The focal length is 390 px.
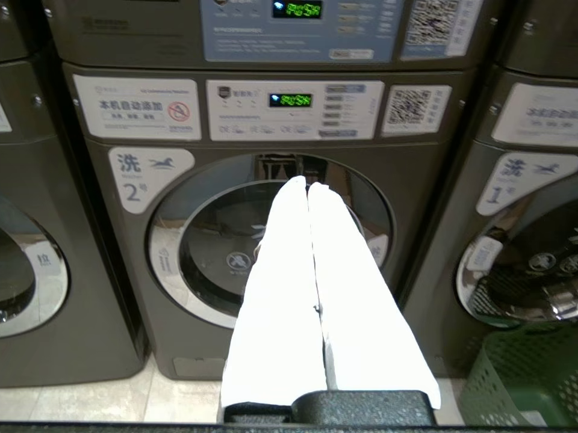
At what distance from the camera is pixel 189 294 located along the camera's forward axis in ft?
3.081

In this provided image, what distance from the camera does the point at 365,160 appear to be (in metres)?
0.737

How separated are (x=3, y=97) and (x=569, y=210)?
3.528ft

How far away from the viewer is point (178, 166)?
2.315 ft

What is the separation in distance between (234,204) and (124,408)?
2.605ft

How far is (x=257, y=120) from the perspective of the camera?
657mm

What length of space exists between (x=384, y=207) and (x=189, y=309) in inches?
21.07

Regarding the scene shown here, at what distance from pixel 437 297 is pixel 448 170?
356 millimetres

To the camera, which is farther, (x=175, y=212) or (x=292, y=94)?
(x=175, y=212)

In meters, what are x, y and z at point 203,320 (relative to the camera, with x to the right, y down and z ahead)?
(-0.222, 0.268, 1.000)

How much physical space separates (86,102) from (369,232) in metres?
0.601

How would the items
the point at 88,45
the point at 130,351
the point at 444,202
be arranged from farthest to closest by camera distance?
the point at 130,351, the point at 444,202, the point at 88,45

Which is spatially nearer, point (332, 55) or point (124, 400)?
point (332, 55)

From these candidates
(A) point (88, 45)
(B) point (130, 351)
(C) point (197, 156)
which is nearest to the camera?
(A) point (88, 45)

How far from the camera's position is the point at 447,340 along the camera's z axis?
3.691ft

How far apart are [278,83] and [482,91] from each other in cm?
37.2

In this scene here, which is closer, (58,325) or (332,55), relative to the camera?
(332,55)

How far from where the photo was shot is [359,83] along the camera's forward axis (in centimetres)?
63.5

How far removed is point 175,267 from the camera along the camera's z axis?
2.897ft

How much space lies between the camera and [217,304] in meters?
0.975

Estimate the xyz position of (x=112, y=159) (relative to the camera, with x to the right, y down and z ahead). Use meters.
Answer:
(-0.317, -0.102, 0.689)

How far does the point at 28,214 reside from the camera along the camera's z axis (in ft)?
2.478

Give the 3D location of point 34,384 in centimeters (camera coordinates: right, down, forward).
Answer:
(-78.4, 51.8, 115.5)
